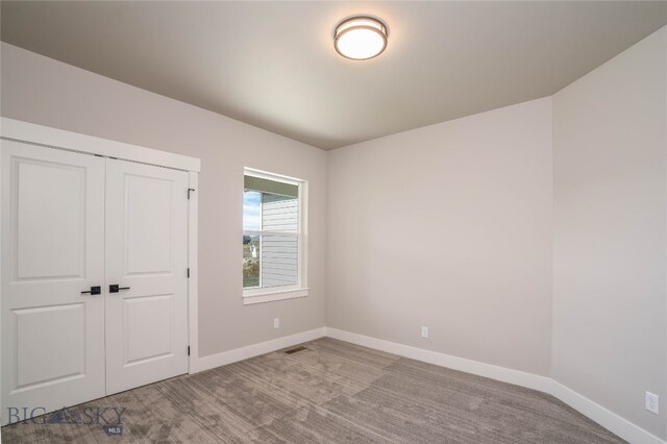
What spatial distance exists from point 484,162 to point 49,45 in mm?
4077

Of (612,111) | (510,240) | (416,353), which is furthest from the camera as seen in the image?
(416,353)

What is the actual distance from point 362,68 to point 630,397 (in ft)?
10.6

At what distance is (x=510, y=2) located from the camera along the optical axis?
200 centimetres

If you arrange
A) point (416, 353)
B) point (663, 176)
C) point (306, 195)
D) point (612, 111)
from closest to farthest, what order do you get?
1. point (663, 176)
2. point (612, 111)
3. point (416, 353)
4. point (306, 195)

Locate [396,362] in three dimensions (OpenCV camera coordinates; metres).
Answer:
(0.76, 1.69, 3.94)

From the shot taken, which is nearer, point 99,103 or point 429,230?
point 99,103

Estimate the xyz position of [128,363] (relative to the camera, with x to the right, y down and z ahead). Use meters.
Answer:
(-1.91, 1.32, 3.06)

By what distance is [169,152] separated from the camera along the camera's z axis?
11.1 feet

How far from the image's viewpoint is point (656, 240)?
2.25m

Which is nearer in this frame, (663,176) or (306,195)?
(663,176)

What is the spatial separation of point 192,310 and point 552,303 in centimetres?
365

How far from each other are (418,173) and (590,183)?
1.80m

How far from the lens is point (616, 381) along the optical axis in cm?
250

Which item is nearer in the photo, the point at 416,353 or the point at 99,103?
the point at 99,103

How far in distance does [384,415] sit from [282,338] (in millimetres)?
2071

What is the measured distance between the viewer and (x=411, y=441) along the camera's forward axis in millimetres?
2355

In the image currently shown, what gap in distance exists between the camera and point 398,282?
169 inches

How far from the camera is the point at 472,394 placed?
309cm

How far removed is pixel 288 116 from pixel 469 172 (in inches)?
86.4

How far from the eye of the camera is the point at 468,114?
3.72m

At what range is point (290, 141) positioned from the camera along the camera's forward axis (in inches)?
183

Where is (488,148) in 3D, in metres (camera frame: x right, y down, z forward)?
(1.71, -0.81, 3.62)
